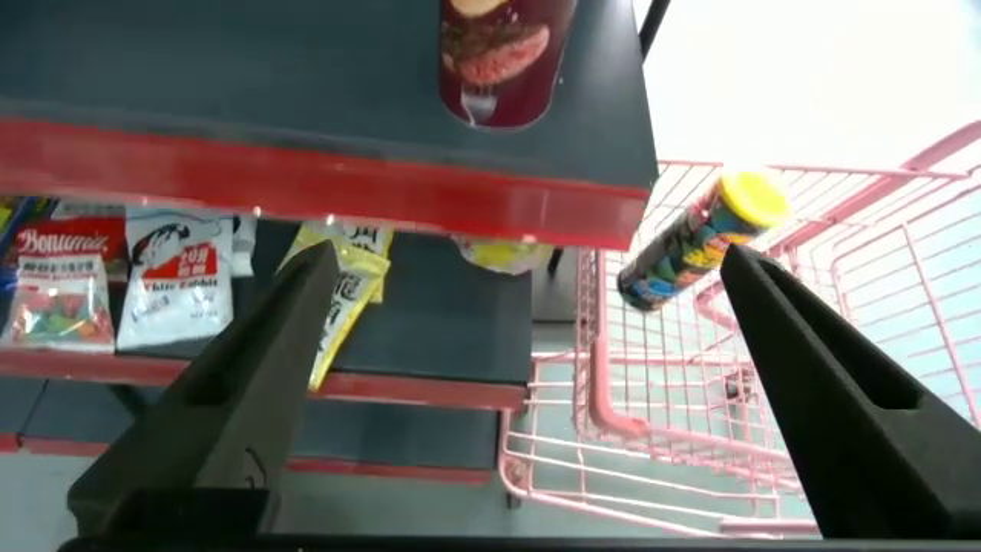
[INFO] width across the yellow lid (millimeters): 62
